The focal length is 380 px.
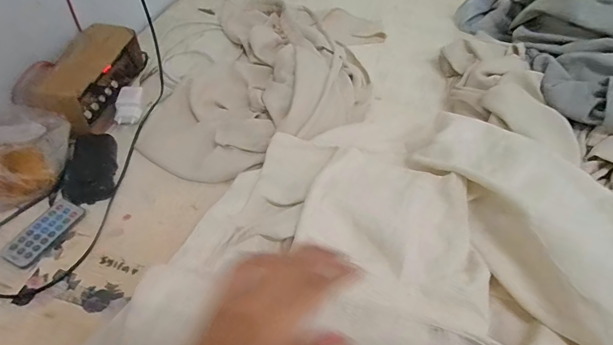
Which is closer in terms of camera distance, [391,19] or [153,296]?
[153,296]

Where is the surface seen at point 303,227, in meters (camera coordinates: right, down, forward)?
(-0.003, 0.057, 0.397)

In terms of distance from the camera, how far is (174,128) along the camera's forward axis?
53.8 centimetres

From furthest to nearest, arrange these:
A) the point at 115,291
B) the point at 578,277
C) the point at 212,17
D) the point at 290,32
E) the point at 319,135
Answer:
the point at 212,17 → the point at 290,32 → the point at 319,135 → the point at 115,291 → the point at 578,277

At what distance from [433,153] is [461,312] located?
20.5 centimetres

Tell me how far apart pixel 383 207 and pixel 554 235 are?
16.1 cm

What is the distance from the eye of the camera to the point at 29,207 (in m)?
0.449

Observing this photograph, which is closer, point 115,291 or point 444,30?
point 115,291

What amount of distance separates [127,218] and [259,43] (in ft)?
1.231

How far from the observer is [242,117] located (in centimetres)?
55.6

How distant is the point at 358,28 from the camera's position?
29.58 inches

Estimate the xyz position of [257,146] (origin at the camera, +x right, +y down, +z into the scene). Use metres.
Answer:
(-0.065, -0.035, 0.512)

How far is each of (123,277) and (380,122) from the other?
39.0 cm

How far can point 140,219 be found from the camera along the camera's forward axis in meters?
0.452

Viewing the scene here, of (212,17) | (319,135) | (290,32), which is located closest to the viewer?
(319,135)

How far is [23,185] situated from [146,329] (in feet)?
0.786

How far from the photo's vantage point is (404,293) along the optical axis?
0.364 metres

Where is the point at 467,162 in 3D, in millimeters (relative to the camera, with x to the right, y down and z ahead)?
(198, -12, 471)

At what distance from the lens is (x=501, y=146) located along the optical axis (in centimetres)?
47.6

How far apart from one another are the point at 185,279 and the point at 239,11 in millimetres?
529

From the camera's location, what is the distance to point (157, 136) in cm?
52.7

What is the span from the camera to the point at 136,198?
0.469 meters

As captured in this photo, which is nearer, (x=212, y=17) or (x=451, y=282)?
(x=451, y=282)
